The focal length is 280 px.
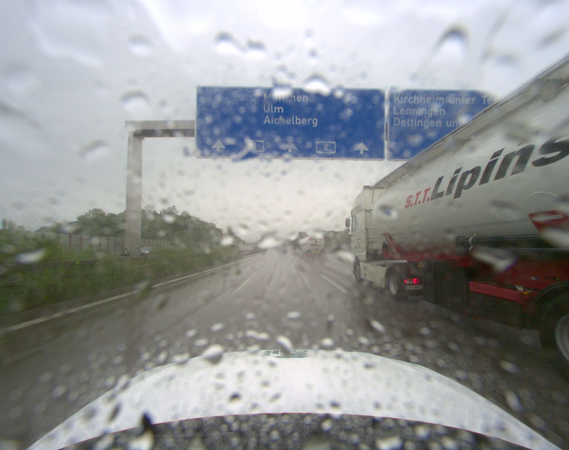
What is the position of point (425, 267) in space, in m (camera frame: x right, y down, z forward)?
(3.25, 0.98, 6.36)

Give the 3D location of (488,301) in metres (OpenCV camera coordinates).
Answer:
(2.99, 1.12, 4.02)

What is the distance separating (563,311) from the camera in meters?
3.05

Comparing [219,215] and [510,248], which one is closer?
[510,248]

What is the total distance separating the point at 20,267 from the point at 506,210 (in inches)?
426

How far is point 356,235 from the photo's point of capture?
1164 cm

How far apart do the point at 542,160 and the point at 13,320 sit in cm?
995

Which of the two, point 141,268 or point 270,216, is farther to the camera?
point 270,216

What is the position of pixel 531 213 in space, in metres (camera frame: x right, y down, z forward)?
(3.14, -0.14, 3.57)

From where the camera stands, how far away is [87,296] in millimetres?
8702

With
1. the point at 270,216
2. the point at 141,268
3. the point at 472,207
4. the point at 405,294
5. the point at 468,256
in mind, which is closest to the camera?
the point at 472,207

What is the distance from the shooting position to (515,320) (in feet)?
11.8

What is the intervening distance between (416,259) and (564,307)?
4389 mm

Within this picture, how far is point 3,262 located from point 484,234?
35.4 ft

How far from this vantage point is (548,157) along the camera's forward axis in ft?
10.7

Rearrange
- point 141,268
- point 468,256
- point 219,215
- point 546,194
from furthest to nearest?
point 219,215, point 141,268, point 468,256, point 546,194

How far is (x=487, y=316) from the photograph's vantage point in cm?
419

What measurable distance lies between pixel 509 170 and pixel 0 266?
10682mm

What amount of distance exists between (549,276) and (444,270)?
2.53 metres

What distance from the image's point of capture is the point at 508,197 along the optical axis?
3.81 m

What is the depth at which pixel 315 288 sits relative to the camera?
3524 cm

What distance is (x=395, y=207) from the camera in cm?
756

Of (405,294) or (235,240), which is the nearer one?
(405,294)
